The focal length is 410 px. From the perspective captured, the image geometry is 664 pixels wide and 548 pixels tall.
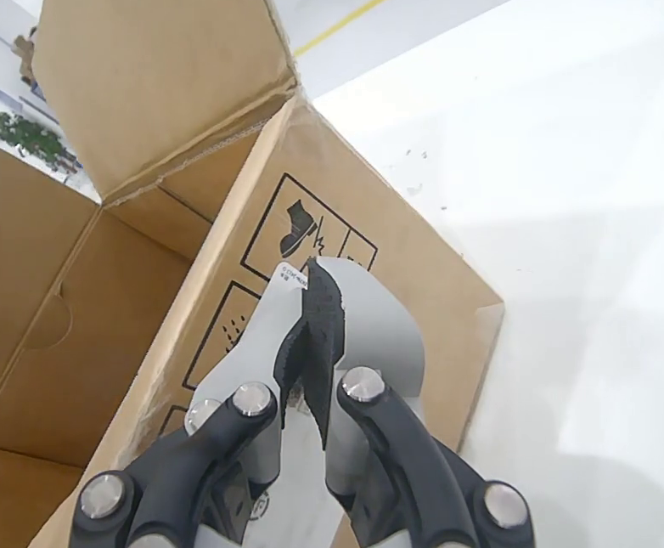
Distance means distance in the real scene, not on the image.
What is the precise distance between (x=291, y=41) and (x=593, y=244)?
3182mm

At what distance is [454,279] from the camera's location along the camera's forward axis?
192 millimetres

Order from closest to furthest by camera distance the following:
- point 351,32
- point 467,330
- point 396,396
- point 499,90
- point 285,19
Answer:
1. point 396,396
2. point 467,330
3. point 499,90
4. point 351,32
5. point 285,19

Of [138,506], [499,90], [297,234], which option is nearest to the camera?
[138,506]

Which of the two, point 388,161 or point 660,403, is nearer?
point 660,403

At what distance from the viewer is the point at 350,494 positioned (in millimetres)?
91

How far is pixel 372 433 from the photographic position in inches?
2.89

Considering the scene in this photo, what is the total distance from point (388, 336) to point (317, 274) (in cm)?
3.3

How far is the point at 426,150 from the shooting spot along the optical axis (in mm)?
326

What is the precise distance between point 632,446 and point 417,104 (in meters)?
0.310

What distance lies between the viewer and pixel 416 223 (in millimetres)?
176

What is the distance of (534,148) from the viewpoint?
254 millimetres

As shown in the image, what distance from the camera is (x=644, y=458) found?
0.485ft

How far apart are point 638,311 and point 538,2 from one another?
0.903 feet

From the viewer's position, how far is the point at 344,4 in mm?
2499

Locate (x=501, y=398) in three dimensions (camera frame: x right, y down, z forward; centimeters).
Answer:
(8.1, 6.0, 19.5)

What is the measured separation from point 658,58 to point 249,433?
0.288 metres

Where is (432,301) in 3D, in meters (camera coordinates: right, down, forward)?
(0.044, 0.012, 0.182)

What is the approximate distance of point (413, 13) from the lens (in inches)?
72.04

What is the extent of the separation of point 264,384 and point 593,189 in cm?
21.1

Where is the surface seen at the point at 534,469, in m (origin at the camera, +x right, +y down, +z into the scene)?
(0.086, 0.084, 0.171)

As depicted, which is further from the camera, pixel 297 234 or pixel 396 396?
pixel 297 234

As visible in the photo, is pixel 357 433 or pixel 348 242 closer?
pixel 357 433
